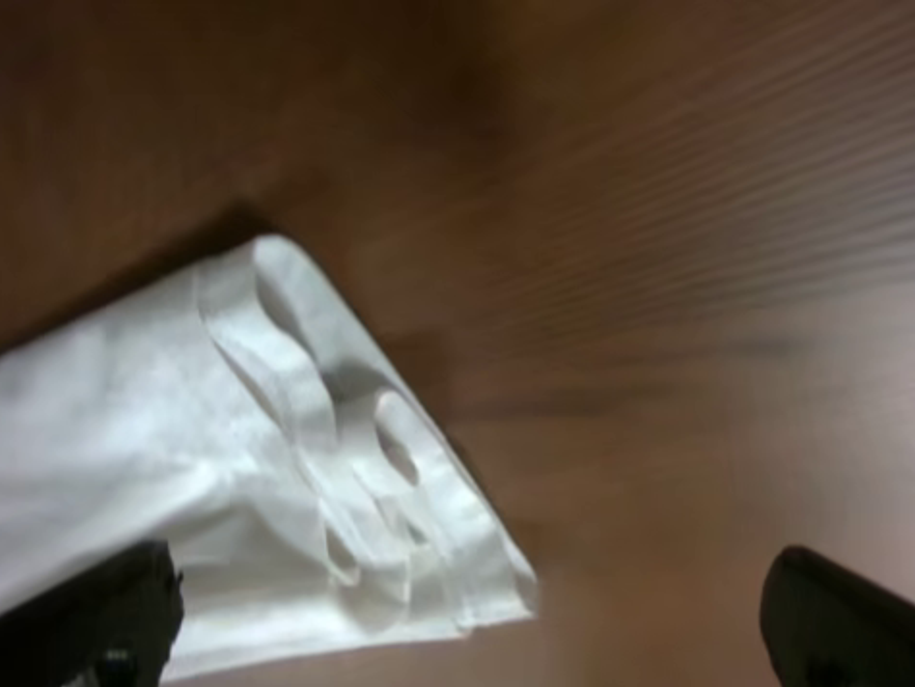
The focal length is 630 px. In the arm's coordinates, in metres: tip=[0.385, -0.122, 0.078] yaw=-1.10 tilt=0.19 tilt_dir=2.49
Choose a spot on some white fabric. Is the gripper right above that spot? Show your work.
White fabric: pixel (203, 423)
Going straight down, the gripper lands at: (527, 317)
Gap right in the picture ≈ -0.108 m
Gap up in the picture ≈ -0.051 m
Picture right, in the arm's axes = (cos(yaw), sin(yaw)) = (cos(-1.10), sin(-1.10)) = (0.454, -0.891)
Picture up, in the arm's axes = (-sin(yaw), cos(yaw)) = (0.891, 0.454)
Move = gap right · picture right + gap up · picture up = -0.108 · (0.454, -0.891) + (-0.051) · (0.891, 0.454) = (-0.094, 0.073) m
Goal = tip + move = (0.385, -0.122) + (-0.094, 0.073) = (0.291, -0.049) m
Distance to move = √((-0.094)² + 0.073²) = 0.119 m
Lined up (within 0.02 m)? 0.119 ≥ 0.02, so no
